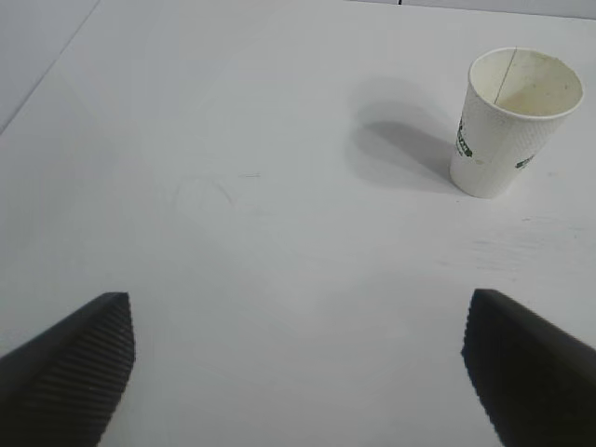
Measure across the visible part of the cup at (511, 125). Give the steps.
Real span ≈ 7.8 cm
Edge pixels: (467, 87), (540, 149)
Span in pixels = sqrt((540 - 467)^2 + (149 - 87)^2) = 96 px
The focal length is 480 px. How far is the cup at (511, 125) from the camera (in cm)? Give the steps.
Distance = focal length * real span / span in pixels = 480 * 7.8 / 96 = 39.0 cm
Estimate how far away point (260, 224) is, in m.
0.443
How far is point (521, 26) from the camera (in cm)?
63.0
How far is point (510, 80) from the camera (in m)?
0.432
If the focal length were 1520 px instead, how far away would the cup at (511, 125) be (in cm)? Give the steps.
Distance = focal length * real span / span in pixels = 1520 * 7.8 / 96 = 123.5 cm
